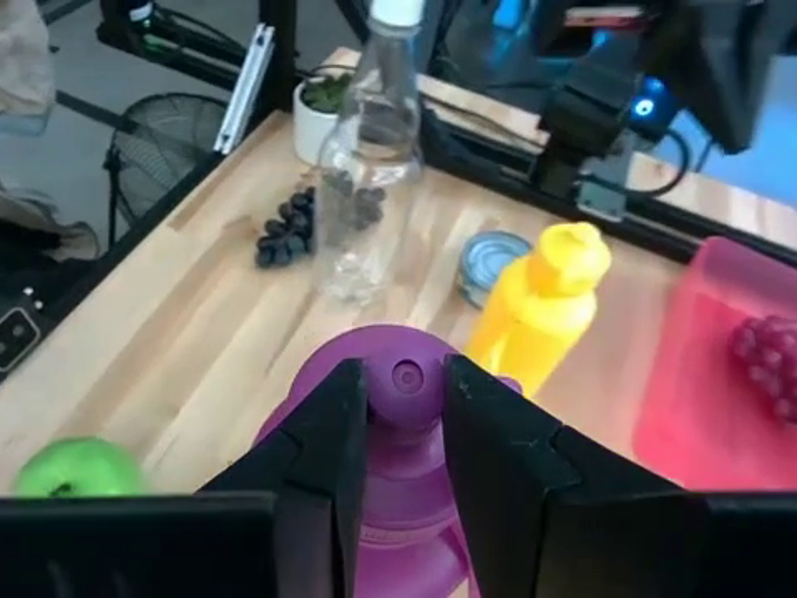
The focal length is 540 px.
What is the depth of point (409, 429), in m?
0.104
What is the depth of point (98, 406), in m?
0.439
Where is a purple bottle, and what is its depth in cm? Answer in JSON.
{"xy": [410, 548], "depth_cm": 12.4}
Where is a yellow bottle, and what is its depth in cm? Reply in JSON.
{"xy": [540, 308], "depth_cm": 37.2}
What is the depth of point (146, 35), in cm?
74.5
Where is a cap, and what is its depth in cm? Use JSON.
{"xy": [570, 263], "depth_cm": 34.3}
